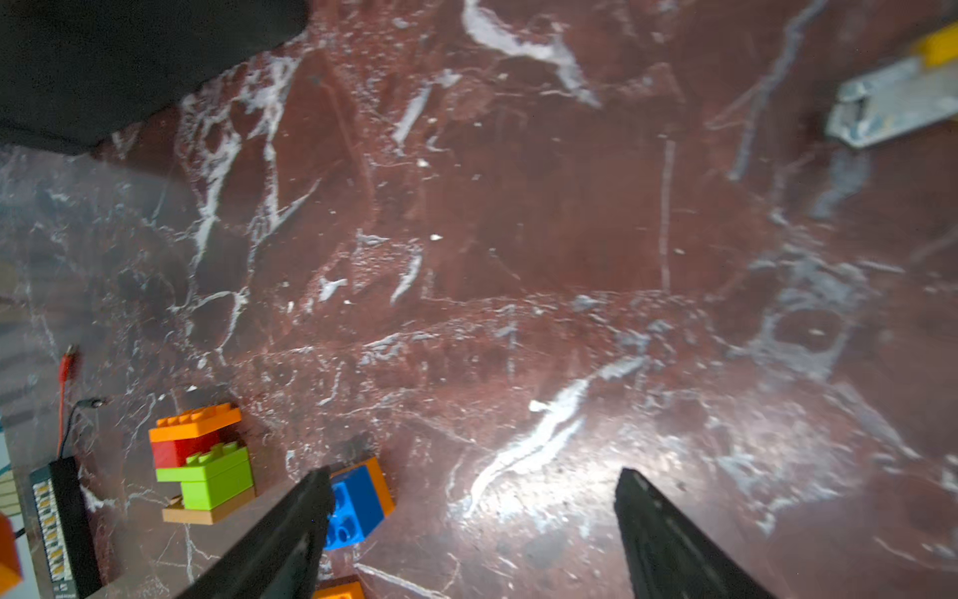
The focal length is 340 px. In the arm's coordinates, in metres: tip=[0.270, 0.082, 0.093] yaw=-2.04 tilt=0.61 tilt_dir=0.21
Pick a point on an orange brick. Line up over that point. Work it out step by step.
Orange brick: at (194, 423)
Going straight down, the gripper lands at: (538, 400)
Error right in the image ~ -0.242 m
Error up in the image ~ -0.038 m
Image right, in the arm's axes = (cos(yaw), sin(yaw)) = (cos(-2.04), sin(-2.04)) = (-0.452, -0.892)
Image up, in the arm's axes = (-sin(yaw), cos(yaw)) = (0.892, -0.452)
Move = error right * image right + error up * image up = -0.242 * (-0.452, -0.892) + (-0.038) * (0.892, -0.452) = (0.075, 0.233) m
Target = tip + move = (0.270, 0.082) + (0.075, 0.233) = (0.345, 0.315) m
Distance to move = sqrt(0.075**2 + 0.233**2) = 0.245 m
Already lined up (within 0.02 m)? 0.245 >= 0.02, so no
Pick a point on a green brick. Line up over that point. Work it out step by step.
Green brick: at (204, 466)
Going straight down, the gripper lands at: (538, 400)
Error right in the image ~ -0.231 m
Error up in the image ~ -0.067 m
Image right, in the arm's axes = (cos(yaw), sin(yaw)) = (cos(-2.04), sin(-2.04)) = (-0.452, -0.892)
Image up, in the arm's axes = (-sin(yaw), cos(yaw)) = (0.892, -0.452)
Move = error right * image right + error up * image up = -0.231 * (-0.452, -0.892) + (-0.067) * (0.892, -0.452) = (0.045, 0.236) m
Target = tip + move = (0.270, 0.082) + (0.045, 0.236) = (0.315, 0.318) m
Distance to move = sqrt(0.045**2 + 0.236**2) = 0.240 m
Already lined up (within 0.02 m)? 0.240 >= 0.02, so no
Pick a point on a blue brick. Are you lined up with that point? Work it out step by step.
Blue brick: at (357, 516)
Going straight down, the gripper lands at: (538, 400)
Error right in the image ~ -0.094 m
Error up in the image ~ -0.066 m
Image right, in the arm's axes = (cos(yaw), sin(yaw)) = (cos(-2.04), sin(-2.04)) = (-0.452, -0.892)
Image up, in the arm's axes = (-sin(yaw), cos(yaw)) = (0.892, -0.452)
Move = error right * image right + error up * image up = -0.094 * (-0.452, -0.892) + (-0.066) * (0.892, -0.452) = (-0.016, 0.114) m
Target = tip + move = (0.270, 0.082) + (-0.016, 0.114) = (0.254, 0.196) m
Distance to move = sqrt((-0.016)**2 + 0.114**2) = 0.115 m
Lined up (within 0.02 m)? 0.115 >= 0.02, so no
